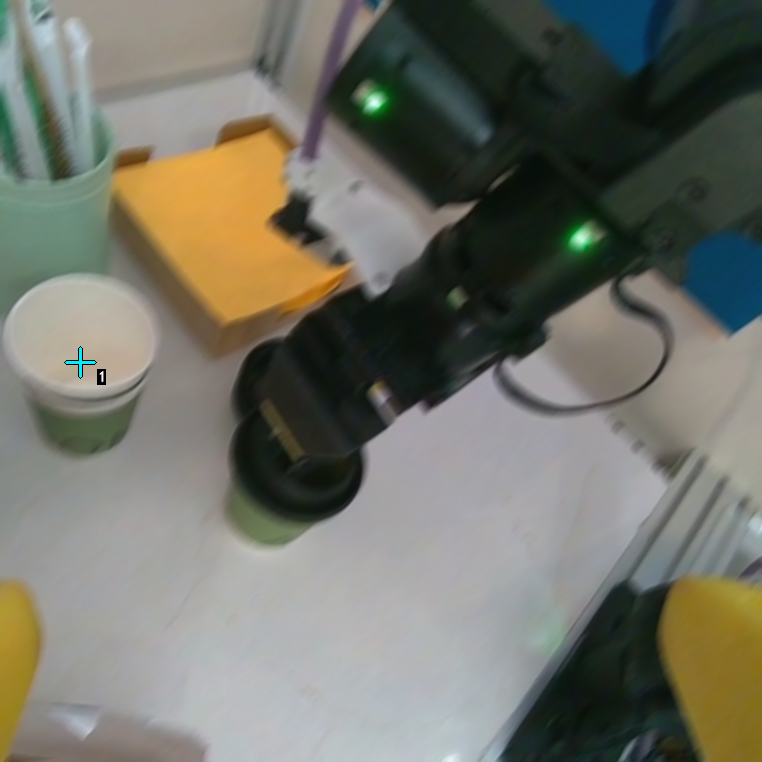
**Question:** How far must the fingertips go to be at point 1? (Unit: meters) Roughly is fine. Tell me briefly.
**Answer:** Distance from the fingertips to point 1: 0.42m.

